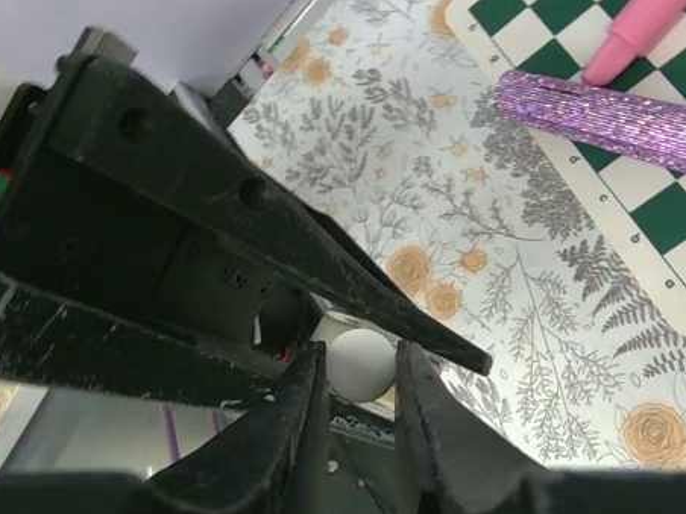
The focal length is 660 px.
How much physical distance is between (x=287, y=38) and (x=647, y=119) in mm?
385

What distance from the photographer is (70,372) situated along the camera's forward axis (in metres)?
0.142

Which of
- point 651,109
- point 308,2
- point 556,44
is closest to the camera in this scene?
point 651,109

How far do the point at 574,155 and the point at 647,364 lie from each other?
0.156 metres

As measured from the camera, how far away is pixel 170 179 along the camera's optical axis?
0.483ft

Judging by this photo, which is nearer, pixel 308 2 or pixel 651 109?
pixel 651 109

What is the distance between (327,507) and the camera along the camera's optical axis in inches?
20.54

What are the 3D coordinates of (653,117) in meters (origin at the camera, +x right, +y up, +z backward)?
(0.196, 0.088, -0.408)

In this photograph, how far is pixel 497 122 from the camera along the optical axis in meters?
0.511

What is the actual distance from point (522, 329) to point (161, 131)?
1.228 feet

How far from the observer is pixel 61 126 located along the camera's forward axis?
13.8 centimetres

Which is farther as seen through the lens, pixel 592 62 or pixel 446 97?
pixel 446 97

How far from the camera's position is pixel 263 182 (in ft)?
0.526

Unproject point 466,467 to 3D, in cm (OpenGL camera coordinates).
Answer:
(1.4, -2.5, -7.5)

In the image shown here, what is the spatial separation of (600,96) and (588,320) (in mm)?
151

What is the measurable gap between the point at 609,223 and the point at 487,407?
0.511 ft

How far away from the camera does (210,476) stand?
0.073 metres

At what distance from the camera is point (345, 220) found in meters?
0.572

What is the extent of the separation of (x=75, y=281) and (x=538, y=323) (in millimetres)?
370

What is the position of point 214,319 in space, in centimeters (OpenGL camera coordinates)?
(-3.8, -1.8, -19.5)

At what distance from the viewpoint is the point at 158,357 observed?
15.3cm

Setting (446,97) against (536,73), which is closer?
(536,73)

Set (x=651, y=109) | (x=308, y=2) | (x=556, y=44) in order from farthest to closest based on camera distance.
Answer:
(x=308, y=2), (x=556, y=44), (x=651, y=109)
